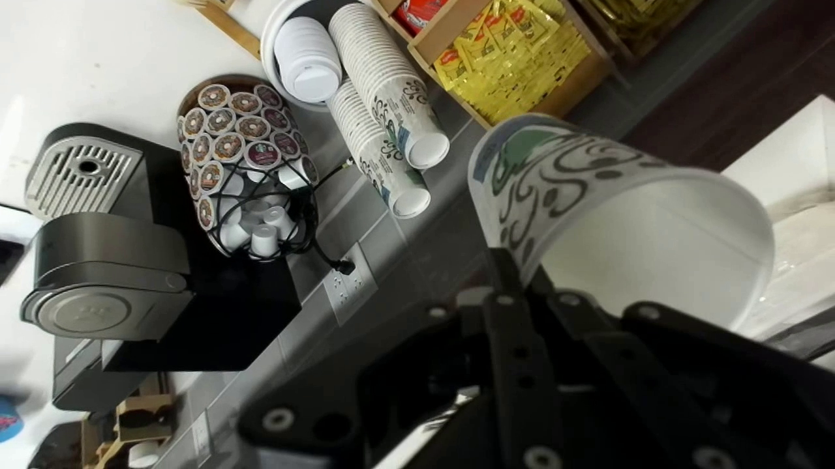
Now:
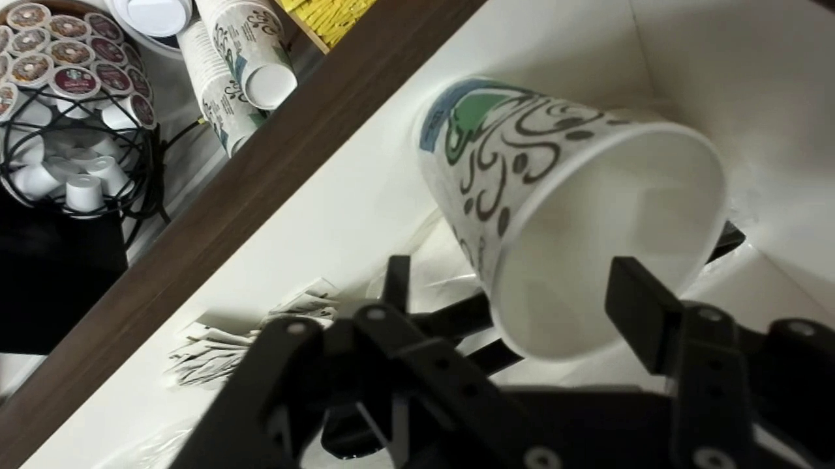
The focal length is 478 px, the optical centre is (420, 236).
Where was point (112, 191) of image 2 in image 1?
[283, 236]
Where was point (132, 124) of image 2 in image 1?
[303, 182]
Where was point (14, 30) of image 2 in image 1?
[206, 111]
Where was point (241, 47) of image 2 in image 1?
[402, 119]
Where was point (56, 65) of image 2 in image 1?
[247, 141]
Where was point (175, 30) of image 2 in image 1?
[329, 95]
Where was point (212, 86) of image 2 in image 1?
[369, 146]
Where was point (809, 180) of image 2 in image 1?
out of view
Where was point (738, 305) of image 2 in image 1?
out of view
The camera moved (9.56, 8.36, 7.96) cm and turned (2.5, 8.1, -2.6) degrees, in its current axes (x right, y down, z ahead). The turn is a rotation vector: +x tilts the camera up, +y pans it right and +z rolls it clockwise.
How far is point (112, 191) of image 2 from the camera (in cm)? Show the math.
Same point in image 1: (283, 236)
Lens distortion: small
Corrected for the turn = (283, 236) rotated by (-2.5, -8.1, 2.6) degrees = (206, 249)
Shift in x = 206 - 112 = 94 px
Pixels from centre = 206 - 420 = -214 px
Depth = (focal length * move right - pixels from centre * move ahead) / shift = (478 * 9.56 - (-214) * 7.96) / 94 = (4569.68 - (-1703.44)) / 94 = 6273.12 / 94 = 66.7 cm
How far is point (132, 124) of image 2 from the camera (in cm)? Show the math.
Same point in image 1: (303, 182)
Lens distortion: small
Corrected for the turn = (303, 182) rotated by (-2.5, -8.1, 2.6) degrees = (231, 194)
Shift in x = 231 - 132 = 99 px
Pixels from centre = 231 - 420 = -189 px
Depth = (focal length * move right - pixels from centre * move ahead) / shift = (478 * 9.56 - (-189) * 7.96) / 99 = (4569.68 - (-1504.44)) / 99 = 6074.12 / 99 = 61.4 cm
